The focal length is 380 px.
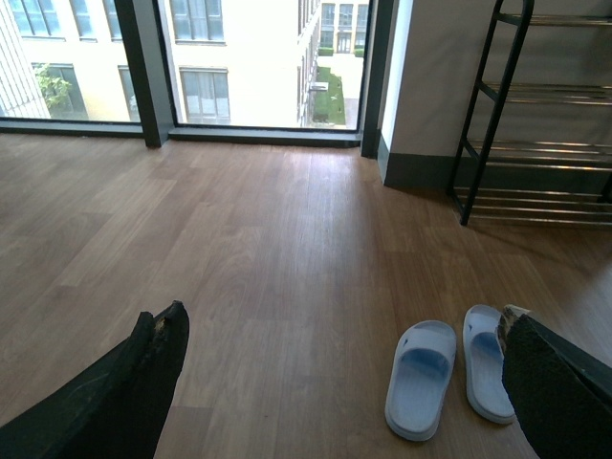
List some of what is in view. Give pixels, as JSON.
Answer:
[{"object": "window", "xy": [259, 57]}]

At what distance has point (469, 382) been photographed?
63.2cm

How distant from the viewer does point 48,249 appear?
92.8cm

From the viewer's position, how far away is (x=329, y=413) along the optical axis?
587 mm

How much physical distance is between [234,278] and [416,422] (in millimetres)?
461

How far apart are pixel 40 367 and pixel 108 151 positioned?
1.076 meters

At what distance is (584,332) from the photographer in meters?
0.724

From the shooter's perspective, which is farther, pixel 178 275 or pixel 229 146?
pixel 229 146

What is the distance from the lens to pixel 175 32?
1561 mm

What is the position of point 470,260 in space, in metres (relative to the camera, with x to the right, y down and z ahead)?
(0.394, 0.061, 0.907)

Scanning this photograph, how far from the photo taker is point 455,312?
762 millimetres

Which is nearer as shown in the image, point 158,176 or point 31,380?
point 31,380

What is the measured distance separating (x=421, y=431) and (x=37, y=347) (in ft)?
2.192

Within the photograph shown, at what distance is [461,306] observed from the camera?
77.5cm

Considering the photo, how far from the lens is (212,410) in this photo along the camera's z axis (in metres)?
0.587

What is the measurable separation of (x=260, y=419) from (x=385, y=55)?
117.3cm

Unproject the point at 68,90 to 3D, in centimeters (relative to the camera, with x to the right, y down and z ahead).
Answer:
(-106.0, -64.5, 168.8)

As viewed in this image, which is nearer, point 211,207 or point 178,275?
point 178,275
